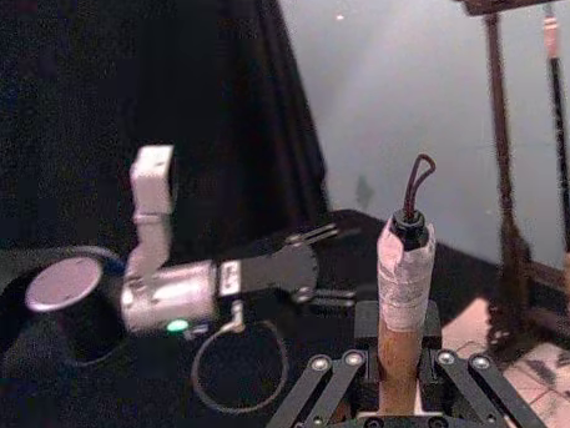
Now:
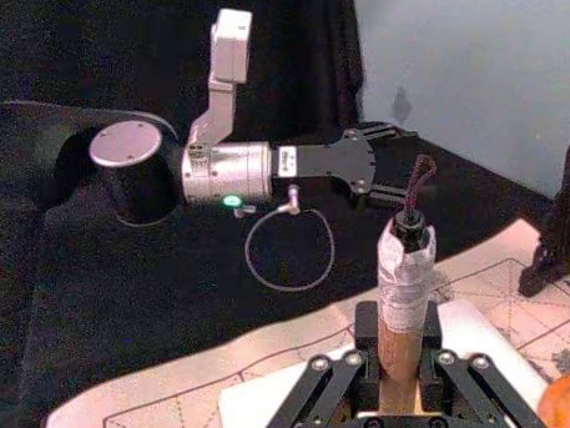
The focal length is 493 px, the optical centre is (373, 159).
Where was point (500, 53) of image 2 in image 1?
[440, 135]
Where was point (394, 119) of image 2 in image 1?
[359, 204]
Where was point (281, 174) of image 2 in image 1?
[224, 291]
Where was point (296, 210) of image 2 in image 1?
[240, 327]
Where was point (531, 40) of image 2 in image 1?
[465, 121]
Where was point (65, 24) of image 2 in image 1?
[24, 158]
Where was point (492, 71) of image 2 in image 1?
[436, 153]
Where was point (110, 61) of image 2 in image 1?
[71, 187]
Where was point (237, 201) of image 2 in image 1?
[183, 325]
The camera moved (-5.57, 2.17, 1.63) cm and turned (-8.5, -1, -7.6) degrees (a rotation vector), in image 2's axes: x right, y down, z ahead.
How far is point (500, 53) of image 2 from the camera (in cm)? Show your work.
In image 1: (440, 135)
Lens distortion: small
With the camera's turn undone = (440, 135) rotated by (8.5, 1, 7.6) degrees = (458, 71)
Shift in x = 458 - 500 = -42 px
Pixels from centre = 458 - 373 = 85 px
Depth = (focal length · move right - pixels from centre · move ahead) / shift = (493 · (-5.57) - 85 · 1.63) / (-42) = (-2746.01 - 138.55) / (-42) = -2884.56 / (-42) = 68.7 cm
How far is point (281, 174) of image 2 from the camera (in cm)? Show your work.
In image 1: (224, 291)
Lens distortion: small
With the camera's turn undone = (224, 291) rotated by (8.5, 1, 7.6) degrees = (226, 195)
Shift in x = 226 - 281 = -55 px
Pixels from centre = 226 - 373 = -147 px
Depth = (focal length · move right - pixels from centre · move ahead) / shift = (493 · (-5.57) - (-147) · 1.63) / (-55) = (-2746.01 - (-239.61)) / (-55) = -2506.4 / (-55) = 45.6 cm
